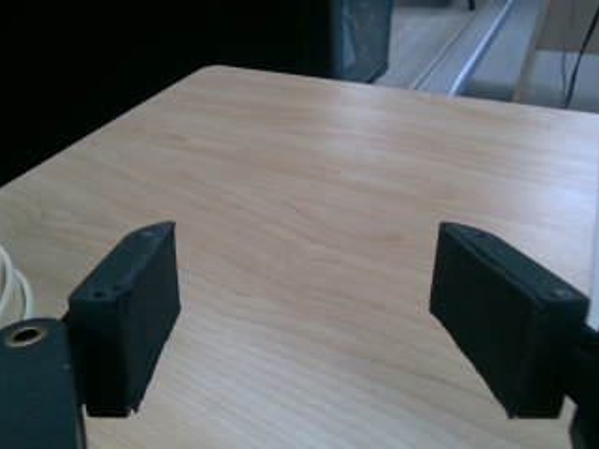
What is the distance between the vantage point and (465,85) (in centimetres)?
169.6

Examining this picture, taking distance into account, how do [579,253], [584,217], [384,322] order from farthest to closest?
[584,217] > [579,253] > [384,322]

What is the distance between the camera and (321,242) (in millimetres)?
302

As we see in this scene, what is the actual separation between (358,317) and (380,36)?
72.85 inches

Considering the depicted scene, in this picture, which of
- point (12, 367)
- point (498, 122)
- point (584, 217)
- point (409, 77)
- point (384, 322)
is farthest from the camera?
point (409, 77)

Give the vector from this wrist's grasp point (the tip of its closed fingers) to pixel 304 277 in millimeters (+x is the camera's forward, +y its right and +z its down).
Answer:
(165, 2, 30)

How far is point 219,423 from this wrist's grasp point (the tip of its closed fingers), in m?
0.14

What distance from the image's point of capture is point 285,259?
29.2 centimetres

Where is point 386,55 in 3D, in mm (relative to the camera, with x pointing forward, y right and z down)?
(1910, 400, -786)

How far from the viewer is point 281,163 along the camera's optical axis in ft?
1.27

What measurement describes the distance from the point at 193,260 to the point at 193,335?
66 millimetres

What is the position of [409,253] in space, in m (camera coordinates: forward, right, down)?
(0.288, 0.075, 0.020)

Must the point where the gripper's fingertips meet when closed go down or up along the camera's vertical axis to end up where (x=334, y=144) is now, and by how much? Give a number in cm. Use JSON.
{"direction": "up", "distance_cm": 8.5}

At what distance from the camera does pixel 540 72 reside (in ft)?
4.87

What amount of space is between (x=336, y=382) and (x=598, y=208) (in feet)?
0.78

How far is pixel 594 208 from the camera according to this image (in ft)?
1.02

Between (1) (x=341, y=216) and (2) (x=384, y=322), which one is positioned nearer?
(2) (x=384, y=322)

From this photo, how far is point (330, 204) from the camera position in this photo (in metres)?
0.33

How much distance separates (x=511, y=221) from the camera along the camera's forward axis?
30.5 centimetres

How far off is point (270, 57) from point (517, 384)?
1470 millimetres

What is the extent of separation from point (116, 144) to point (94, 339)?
1.387ft

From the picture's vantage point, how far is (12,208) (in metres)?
0.36

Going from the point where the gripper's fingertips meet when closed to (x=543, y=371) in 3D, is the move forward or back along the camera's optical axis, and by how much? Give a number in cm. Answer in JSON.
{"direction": "back", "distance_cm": 4.0}

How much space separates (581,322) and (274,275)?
0.22 m

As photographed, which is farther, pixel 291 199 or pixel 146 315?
pixel 291 199

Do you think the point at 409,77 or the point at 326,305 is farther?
the point at 409,77

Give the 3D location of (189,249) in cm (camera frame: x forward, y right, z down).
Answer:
(30.5, -8.4, 1.9)
